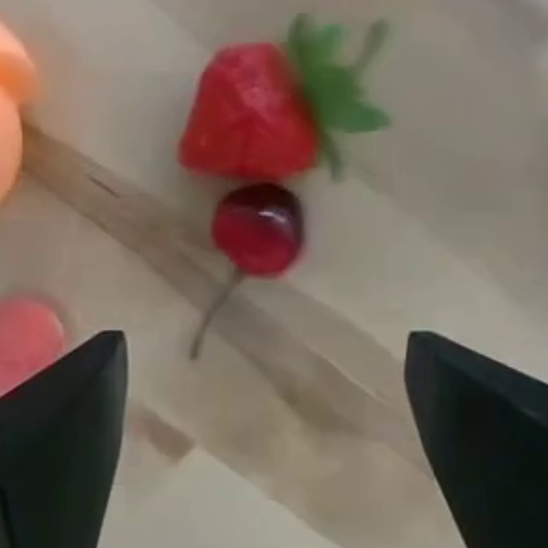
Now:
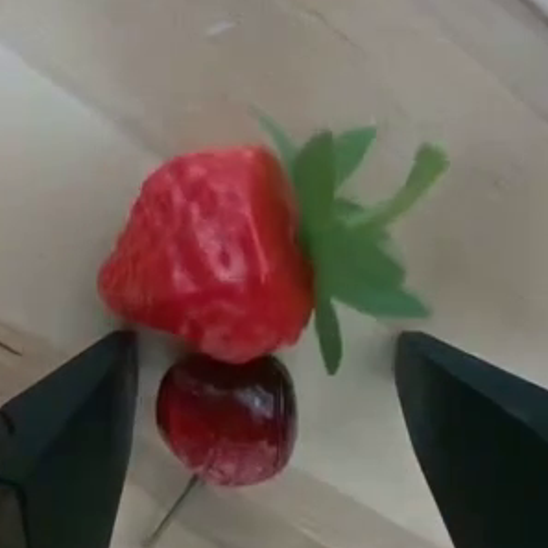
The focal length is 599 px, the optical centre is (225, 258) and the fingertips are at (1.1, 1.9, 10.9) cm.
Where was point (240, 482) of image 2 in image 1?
[265, 277]
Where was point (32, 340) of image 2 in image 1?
[125, 185]
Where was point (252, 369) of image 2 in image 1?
[275, 192]
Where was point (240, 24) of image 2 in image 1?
out of view
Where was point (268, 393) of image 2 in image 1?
[285, 211]
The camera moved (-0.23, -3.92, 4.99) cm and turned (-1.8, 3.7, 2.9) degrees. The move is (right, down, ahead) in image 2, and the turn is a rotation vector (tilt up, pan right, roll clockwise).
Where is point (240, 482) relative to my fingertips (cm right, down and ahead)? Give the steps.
In image 1: (265, 277)
Lens distortion: small
With the camera's turn undone = (265, 277) rotated by (1.8, -3.7, -2.9) degrees = (227, 257)
Shift in y = 257 - 482 = -225 px
Pixels from centre = 257 - 258 = -1 px
Depth = (focal length · move down - pixels from centre · move ahead) / shift = (599 · (-3.92) - (-1) · 4.99) / (-225) = (-2348.08 - (-4.99)) / (-225) = -2343.09 / (-225) = 10.4 cm
Right of the camera = (x - centre x) · depth / focal length = (240 - 225) · 10.4 / 599 = 0.3 cm
Down from the camera = (y - centre y) · depth / focal length = (482 - 258) · 10.4 / 599 = 3.9 cm
From the fingertips = (right, down, depth) - fingertips = (0.3, 3.9, 10.4) - (1.1, 1.9, 10.9) = (-0.8, 2.0, -0.5) cm
Between the fingers? maybe
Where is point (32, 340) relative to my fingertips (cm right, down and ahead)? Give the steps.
In image 1: (125, 185)
Lens distortion: small
With the camera's turn undone = (125, 185) rotated by (1.8, -3.7, -2.9) degrees = (80, 171)
Shift in y = 171 - 340 = -169 px
Pixels from centre = 171 - 258 = -87 px
Depth = (focal length · move down - pixels from centre · move ahead) / shift = (599 · (-3.92) - (-87) · 4.99) / (-169) = (-2348.08 - (-434.13)) / (-169) = -1913.95 / (-169) = 11.3 cm
Right of the camera = (x - centre x) · depth / focal length = (32 - 225) · 11.3 / 599 = -3.6 cm
Down from the camera = (y - centre y) · depth / focal length = (340 - 258) · 11.3 / 599 = 1.5 cm
From the fingertips = (right, down, depth) - fingertips = (-3.6, 1.5, 11.3) - (1.1, 1.9, 10.9) = (-4.7, -0.4, 0.4) cm
Between the fingers? maybe
